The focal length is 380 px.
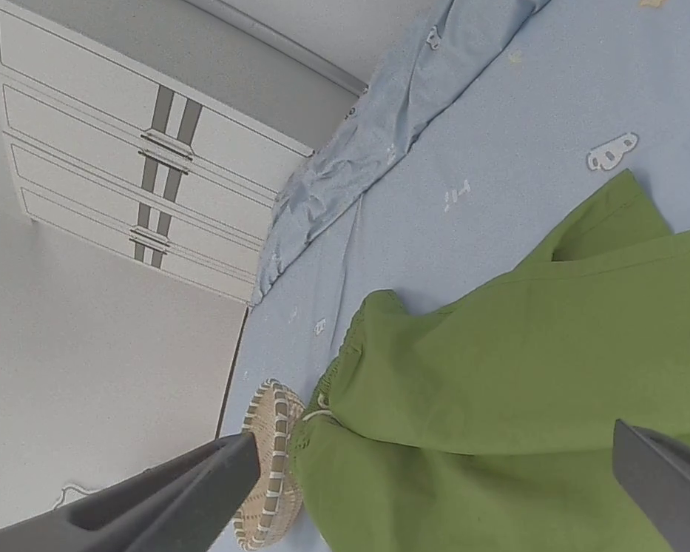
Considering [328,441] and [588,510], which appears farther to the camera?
[328,441]

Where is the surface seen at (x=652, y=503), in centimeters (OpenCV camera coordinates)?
(6.4, 5.2, 6.0)

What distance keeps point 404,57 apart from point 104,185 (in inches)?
69.59

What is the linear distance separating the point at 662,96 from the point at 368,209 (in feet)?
1.881

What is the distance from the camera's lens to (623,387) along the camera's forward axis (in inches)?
7.31

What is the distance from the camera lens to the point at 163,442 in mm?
2852

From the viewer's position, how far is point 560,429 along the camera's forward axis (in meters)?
0.210

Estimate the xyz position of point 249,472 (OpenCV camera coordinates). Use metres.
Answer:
(-0.026, 0.051, 0.095)

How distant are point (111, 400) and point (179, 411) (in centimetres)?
52.1

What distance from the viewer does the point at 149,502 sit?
0.064 m

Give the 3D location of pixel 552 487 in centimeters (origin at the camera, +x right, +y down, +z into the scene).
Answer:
(13.0, 14.3, 21.1)

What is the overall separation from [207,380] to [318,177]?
2352 mm

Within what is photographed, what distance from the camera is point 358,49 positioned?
1.569 metres

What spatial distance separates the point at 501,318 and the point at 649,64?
0.910 ft

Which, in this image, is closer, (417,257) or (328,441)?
(328,441)

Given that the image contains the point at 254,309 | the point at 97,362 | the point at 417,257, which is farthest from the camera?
the point at 97,362

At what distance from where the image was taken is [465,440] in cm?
26.8

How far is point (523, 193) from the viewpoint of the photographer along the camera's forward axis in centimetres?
35.9

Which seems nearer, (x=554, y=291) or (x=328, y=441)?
(x=554, y=291)

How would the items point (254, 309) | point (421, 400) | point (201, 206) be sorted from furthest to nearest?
1. point (201, 206)
2. point (254, 309)
3. point (421, 400)

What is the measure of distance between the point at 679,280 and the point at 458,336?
0.626 feet

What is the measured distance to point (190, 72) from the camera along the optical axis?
1320 millimetres

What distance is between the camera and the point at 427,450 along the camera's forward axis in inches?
13.22
